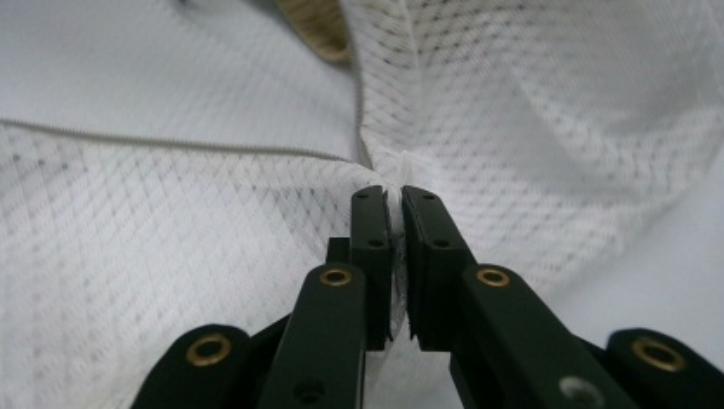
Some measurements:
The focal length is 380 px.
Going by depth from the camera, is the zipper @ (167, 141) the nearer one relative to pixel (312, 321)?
No
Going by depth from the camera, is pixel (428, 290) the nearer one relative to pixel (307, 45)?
Yes
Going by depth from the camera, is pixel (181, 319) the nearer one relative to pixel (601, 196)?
Yes
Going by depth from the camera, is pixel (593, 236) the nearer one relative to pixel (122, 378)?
No
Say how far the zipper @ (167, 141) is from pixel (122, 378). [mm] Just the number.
84
